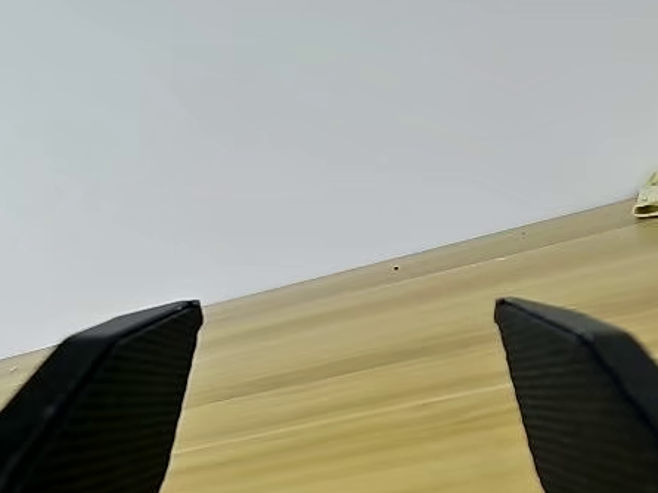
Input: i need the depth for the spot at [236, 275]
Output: Around 60.6 cm.
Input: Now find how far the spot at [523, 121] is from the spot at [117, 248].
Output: Around 54.2 cm.
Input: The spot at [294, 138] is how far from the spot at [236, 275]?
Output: Around 19.9 cm.
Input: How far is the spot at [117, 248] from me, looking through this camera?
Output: Around 60.4 cm.
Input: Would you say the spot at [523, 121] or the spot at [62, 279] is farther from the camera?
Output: The spot at [62, 279].
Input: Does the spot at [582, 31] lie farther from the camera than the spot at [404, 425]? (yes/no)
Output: Yes.
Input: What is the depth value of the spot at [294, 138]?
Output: Around 55.2 cm.
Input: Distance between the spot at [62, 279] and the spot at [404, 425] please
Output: Around 55.3 cm.
